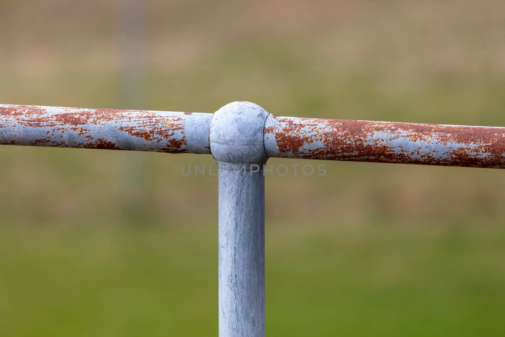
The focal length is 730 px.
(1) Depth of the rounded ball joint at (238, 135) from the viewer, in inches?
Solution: 29.8
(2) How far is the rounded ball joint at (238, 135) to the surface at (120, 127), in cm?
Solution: 12.7
